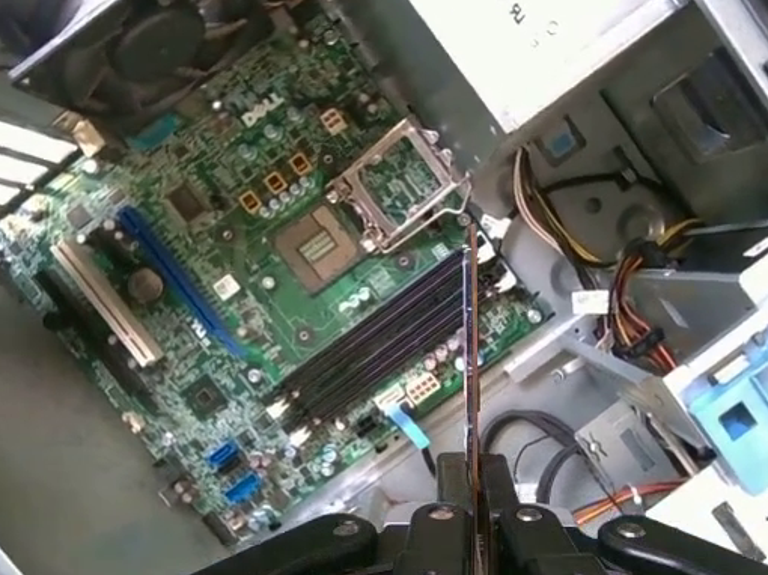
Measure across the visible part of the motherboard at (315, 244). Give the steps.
Real span ≈ 24.6 cm
Edge pixels: (107, 394), (441, 155)
Span in the image = √((441 − 107)² + (394 − 155)²) = 411 px
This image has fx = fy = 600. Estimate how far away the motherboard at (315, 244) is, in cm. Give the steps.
Distance from the camera = focal length × real span / span in the image = 600 × 24.6 / 411 = 35.9 cm
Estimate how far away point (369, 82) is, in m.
0.35
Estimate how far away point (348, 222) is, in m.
0.35
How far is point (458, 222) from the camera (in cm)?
35.5
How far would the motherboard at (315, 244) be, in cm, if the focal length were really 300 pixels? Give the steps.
Distance from the camera = focal length × real span / span in the image = 300 × 24.6 / 411 = 18.0 cm
